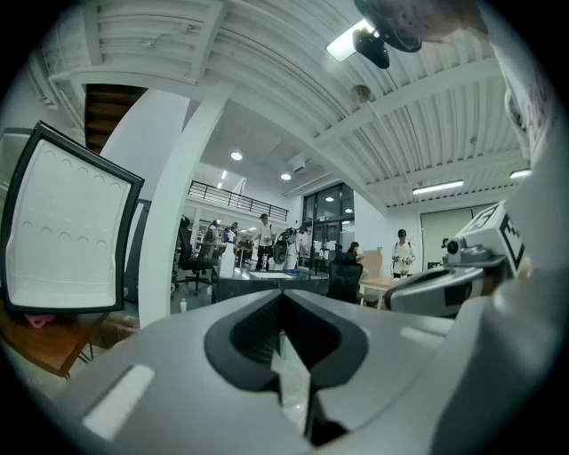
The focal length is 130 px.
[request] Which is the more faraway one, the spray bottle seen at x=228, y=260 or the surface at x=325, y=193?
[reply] The surface at x=325, y=193.
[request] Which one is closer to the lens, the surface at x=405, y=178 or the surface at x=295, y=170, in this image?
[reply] The surface at x=405, y=178.
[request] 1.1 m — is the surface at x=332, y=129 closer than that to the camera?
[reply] No.
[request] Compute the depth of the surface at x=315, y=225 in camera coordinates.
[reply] Around 6.67 m.
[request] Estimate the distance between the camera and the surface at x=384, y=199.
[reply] Around 3.29 m.
